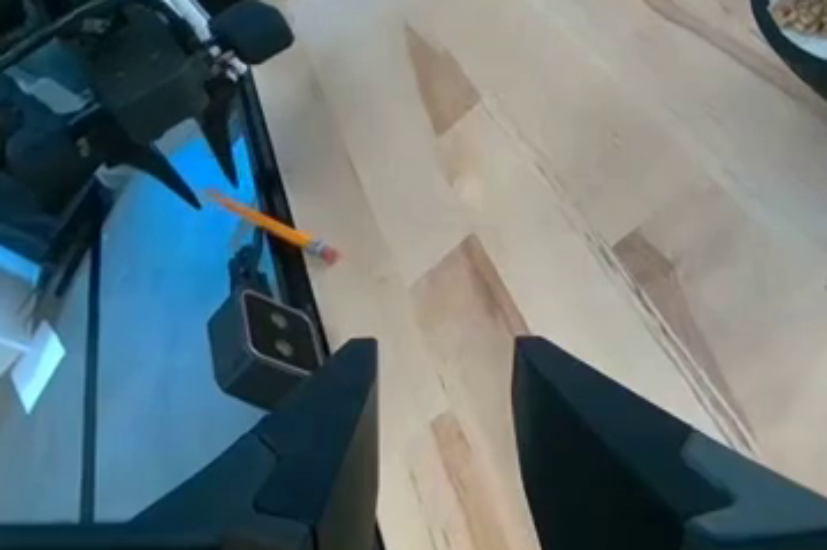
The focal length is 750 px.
To line up with the pencil, the gripper must shift left.
